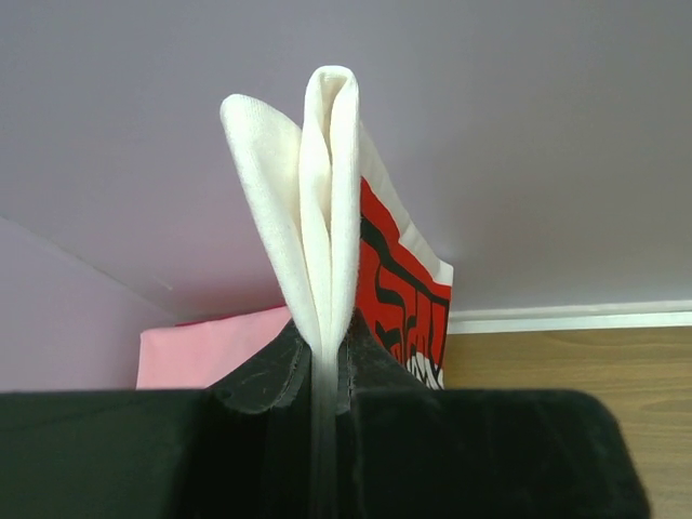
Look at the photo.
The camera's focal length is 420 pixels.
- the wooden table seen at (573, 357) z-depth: 0.383 metres
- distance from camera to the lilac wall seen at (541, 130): 0.205 metres
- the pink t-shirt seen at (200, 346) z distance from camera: 0.402 metres
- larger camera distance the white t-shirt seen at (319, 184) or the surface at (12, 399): the white t-shirt seen at (319, 184)
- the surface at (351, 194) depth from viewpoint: 0.112 metres
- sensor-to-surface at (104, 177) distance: 0.268 metres
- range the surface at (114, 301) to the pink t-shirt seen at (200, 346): 0.102 metres
